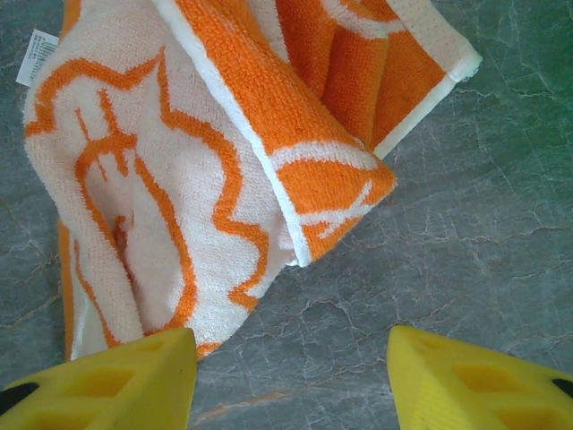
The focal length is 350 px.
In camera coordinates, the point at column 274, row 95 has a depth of 109 mm.
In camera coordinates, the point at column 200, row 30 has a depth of 107 mm.
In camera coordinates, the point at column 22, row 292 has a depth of 193 mm.
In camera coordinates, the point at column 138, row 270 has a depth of 159 mm.
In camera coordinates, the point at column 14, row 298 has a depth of 194 mm.
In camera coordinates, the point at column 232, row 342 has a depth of 180 mm.
